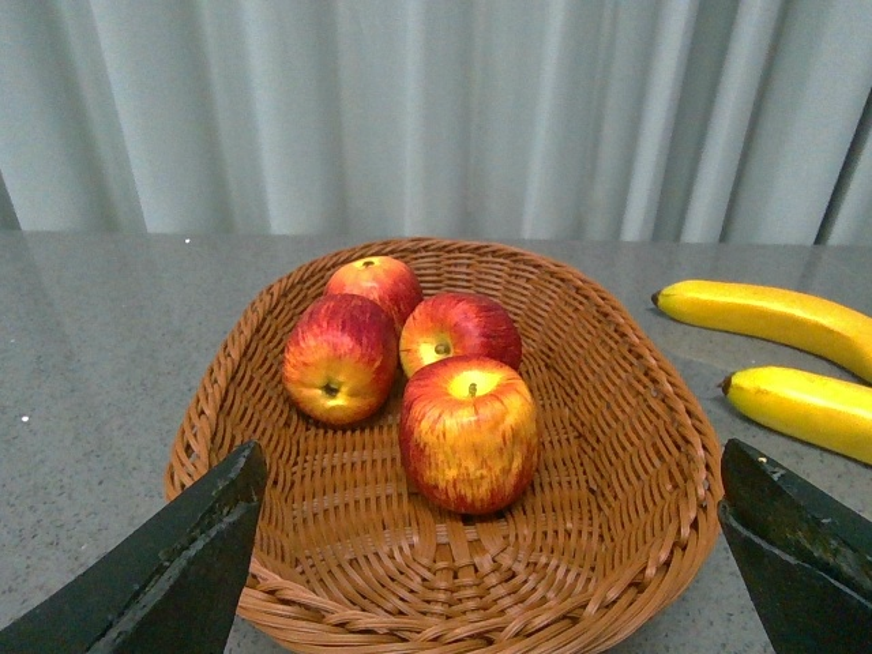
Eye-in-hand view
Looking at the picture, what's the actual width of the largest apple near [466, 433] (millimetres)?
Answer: 64 mm
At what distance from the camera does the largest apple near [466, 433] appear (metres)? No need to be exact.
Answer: 0.24 m
